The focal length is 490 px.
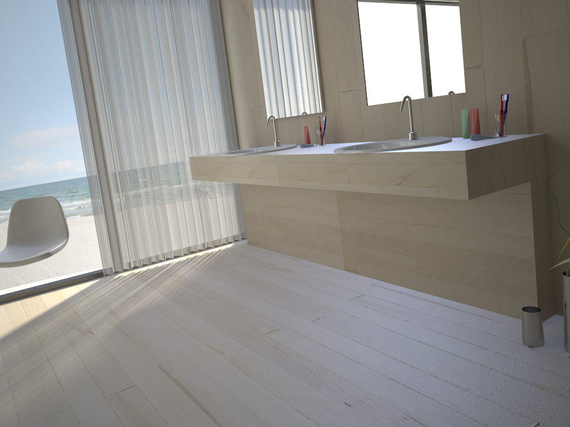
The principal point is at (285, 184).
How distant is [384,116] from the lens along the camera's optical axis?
2721 millimetres

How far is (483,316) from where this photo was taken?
2168mm

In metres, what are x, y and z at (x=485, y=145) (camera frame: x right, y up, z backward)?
(0.73, 0.14, -1.79)

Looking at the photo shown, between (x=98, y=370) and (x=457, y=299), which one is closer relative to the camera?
(x=98, y=370)

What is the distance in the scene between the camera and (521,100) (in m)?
2.06

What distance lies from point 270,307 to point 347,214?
724mm

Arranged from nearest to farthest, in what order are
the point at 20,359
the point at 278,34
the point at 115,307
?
the point at 20,359 → the point at 115,307 → the point at 278,34

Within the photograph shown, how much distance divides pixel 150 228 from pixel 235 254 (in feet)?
2.16

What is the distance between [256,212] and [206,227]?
17.4 inches

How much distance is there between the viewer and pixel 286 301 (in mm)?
2639

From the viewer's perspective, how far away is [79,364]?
2.18 meters

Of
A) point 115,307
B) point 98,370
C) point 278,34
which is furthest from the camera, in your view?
point 278,34

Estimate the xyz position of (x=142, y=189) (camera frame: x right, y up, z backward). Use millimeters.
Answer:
(-1049, -39, -3622)

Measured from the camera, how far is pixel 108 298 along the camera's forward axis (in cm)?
305

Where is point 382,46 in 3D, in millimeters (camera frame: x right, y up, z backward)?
(523, 742, -2654)

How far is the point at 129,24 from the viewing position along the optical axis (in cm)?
354

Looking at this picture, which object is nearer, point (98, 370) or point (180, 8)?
point (98, 370)

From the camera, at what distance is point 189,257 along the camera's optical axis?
383cm

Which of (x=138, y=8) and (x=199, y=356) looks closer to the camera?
(x=199, y=356)

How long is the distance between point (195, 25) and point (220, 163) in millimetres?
1216

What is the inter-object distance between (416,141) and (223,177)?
1416 mm

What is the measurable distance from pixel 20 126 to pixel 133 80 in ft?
33.8

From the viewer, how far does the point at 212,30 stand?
12.6 feet
